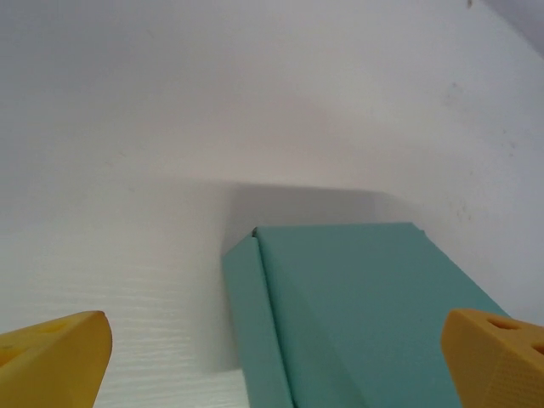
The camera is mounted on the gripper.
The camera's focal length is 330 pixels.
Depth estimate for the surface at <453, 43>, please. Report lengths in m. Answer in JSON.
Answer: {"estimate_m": 0.37}
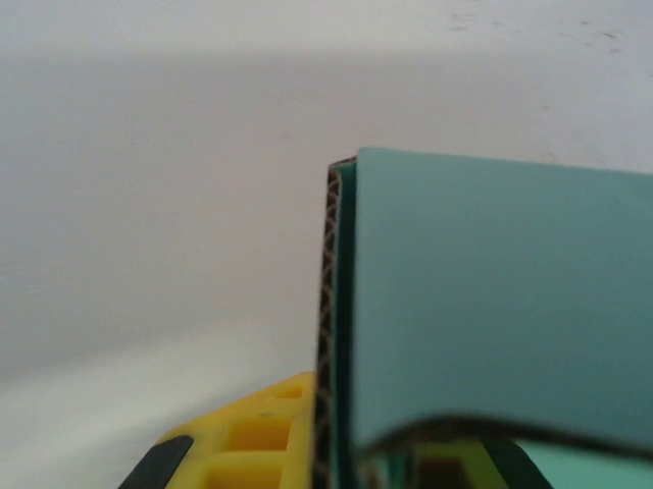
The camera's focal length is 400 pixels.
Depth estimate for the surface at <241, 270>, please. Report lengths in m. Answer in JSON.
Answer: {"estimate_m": 0.18}
